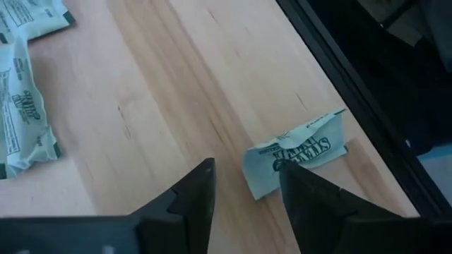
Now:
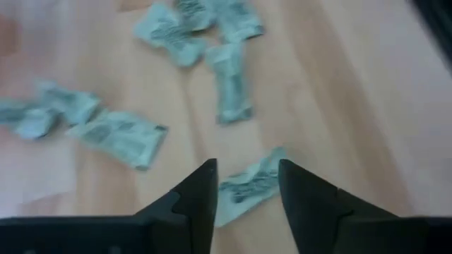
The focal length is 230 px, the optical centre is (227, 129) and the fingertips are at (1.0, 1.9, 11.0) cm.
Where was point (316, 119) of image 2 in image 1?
[164, 136]
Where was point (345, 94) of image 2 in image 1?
[202, 98]
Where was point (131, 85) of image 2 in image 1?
out of view
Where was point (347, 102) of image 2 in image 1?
[203, 106]
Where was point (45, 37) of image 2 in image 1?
out of view
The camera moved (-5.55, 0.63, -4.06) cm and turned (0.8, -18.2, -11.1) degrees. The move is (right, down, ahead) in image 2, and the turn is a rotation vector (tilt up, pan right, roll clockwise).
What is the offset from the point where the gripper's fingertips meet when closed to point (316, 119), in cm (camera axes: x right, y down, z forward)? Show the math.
Same point in image 1: (164, 136)
Lens distortion: small
Corrected for the turn = (164, 136) rotated by (-0.8, 18.2, 11.1) degrees = (238, 134)
Disparity in x = 238 - 316 = -78 px
Pixels from centre = 238 - 227 = 11 px
Depth = (focal length · move right - pixels from centre · move ahead) / disparity = (230 · (-5.55) - 11 · (-4.06)) / (-78) = (-1276.5 - (-44.66)) / (-78) = -1231.84 / (-78) = 15.8 cm
Right of the camera = (x - centre x) · depth / focal length = (316 - 227) · 15.8 / 230 = 6.1 cm
Down from the camera = (y - centre y) · depth / focal length = (119 - 129) · 15.8 / 230 = -0.7 cm
From the fingertips = (right, down, depth) - fingertips = (6.1, -0.7, 15.8) - (1.0, 1.9, 11.0) = (5.1, -2.6, 4.8) cm
Between the fingers? no
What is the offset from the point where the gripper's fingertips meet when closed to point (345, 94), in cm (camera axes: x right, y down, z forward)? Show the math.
Same point in image 1: (202, 98)
Lens distortion: small
Corrected for the turn = (202, 98) rotated by (-0.8, 18.2, 11.1) degrees = (282, 104)
Disparity in x = 282 - 345 = -63 px
Pixels from centre = 282 - 227 = 55 px
Depth = (focal length · move right - pixels from centre · move ahead) / disparity = (230 · (-5.55) - 55 · (-4.06)) / (-63) = (-1276.5 - (-223.3)) / (-63) = -1053.2 / (-63) = 16.7 cm
Right of the camera = (x - centre x) · depth / focal length = (345 - 227) · 16.7 / 230 = 8.6 cm
Down from the camera = (y - centre y) · depth / focal length = (94 - 129) · 16.7 / 230 = -2.5 cm
From the fingertips = (right, down, depth) - fingertips = (8.6, -2.5, 16.7) - (1.0, 1.9, 11.0) = (7.6, -4.4, 5.7) cm
Between the fingers? no
